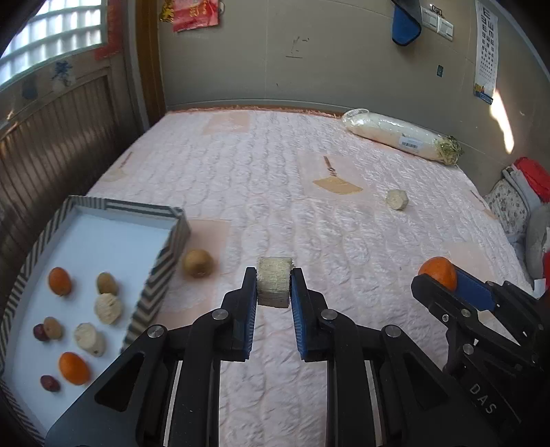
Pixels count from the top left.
Operator: Depth to the spot at <190, 289>, please.
(a) 0.338m (b) 0.180m (c) 0.095m
Robot: (b)
Operator: From the camera's viewpoint, is the spot at <245, 186> closer in than the spot at <340, 266>?
(a) Yes (b) No
Robot: (b)
Operator: Could you check which is nearer to the camera, the spot at <422, 323> or the spot at <115, 224>?
(a) the spot at <422, 323> (b) the spot at <115, 224>
Robot: (a)
Operator: The spot at <398, 140>: less than 0.3m from camera?
(a) Yes (b) No
Robot: (b)
Operator: Let me know the depth of the spot at <400, 203>.
(a) 0.257m (b) 0.171m (c) 0.114m (d) 0.386m
Robot: (a)
